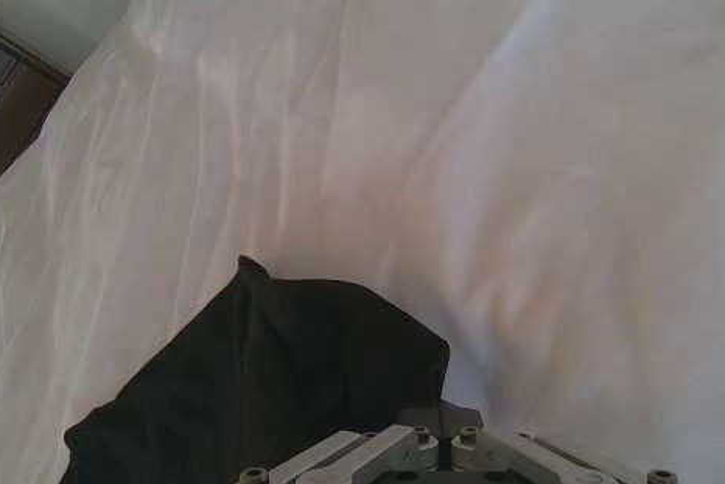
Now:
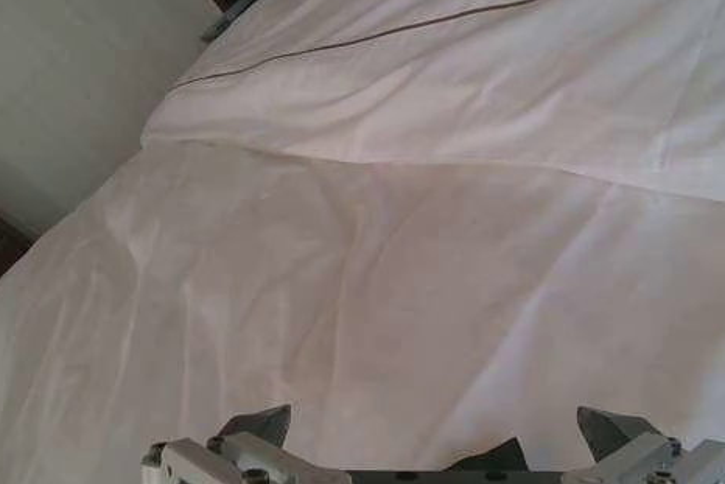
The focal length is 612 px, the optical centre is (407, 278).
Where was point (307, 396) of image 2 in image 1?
[312, 118]
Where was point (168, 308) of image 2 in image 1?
[184, 86]
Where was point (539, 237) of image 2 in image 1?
out of view
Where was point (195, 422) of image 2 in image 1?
[210, 184]
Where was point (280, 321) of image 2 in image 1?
[288, 62]
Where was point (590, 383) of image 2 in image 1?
[641, 16]
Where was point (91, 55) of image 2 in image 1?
out of view
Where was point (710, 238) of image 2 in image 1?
out of view
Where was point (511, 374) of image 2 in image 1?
[539, 34]
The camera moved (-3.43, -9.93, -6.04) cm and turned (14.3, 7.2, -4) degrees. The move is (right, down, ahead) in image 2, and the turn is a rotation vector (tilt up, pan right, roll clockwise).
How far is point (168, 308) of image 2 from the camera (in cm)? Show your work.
Same point in image 1: (184, 86)
Lens distortion: small
With the camera's turn undone = (184, 86) rotated by (-14.3, -7.2, 4) degrees = (115, 221)
Shift in y = 221 − 308 = -87 px
Pixels from centre = 221 − 278 = -57 px
Depth = (focal length × move down − pixels from centre × move ahead) / shift = (612 × (-9.93) − (-57) × (-6.04)) / (-87) = (-6077.16 − 344.28) / (-87) = -6421.44 / (-87) = 73.8 cm
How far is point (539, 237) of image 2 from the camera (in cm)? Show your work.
Same point in image 1: out of view, so can't triangulate
Depth by eye ≈ 45.7 cm
